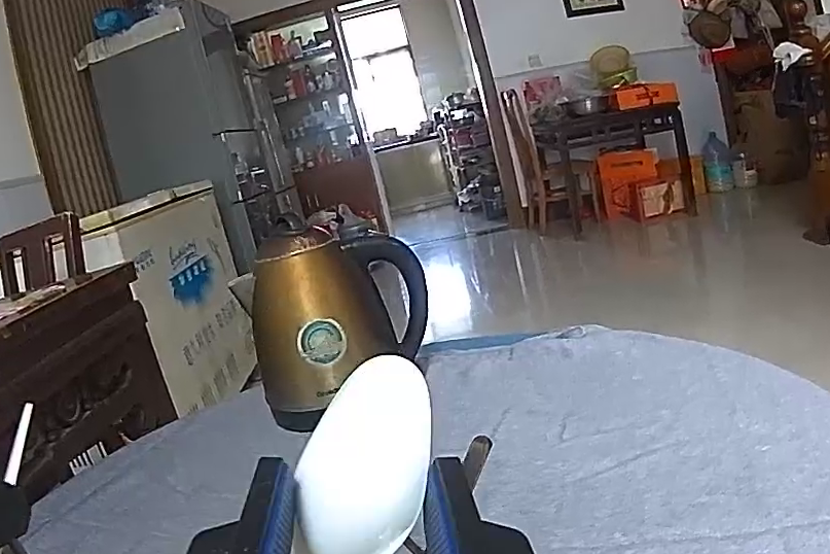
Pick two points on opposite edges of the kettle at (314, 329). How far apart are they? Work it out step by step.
True span ≈ 19.8 cm
Endpoints: (253, 329), (425, 329)
Apparent span = 425 - 253 = 172 px
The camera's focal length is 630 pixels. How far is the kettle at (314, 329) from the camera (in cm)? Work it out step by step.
Depth = focal length * true span / apparent span = 630 * 19.8 / 172 = 72.5 cm
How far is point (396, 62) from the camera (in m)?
4.50
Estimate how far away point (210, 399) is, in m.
2.18
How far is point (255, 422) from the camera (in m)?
0.75
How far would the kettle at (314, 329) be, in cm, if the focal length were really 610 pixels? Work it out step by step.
Depth = focal length * true span / apparent span = 610 * 19.8 / 172 = 70.2 cm
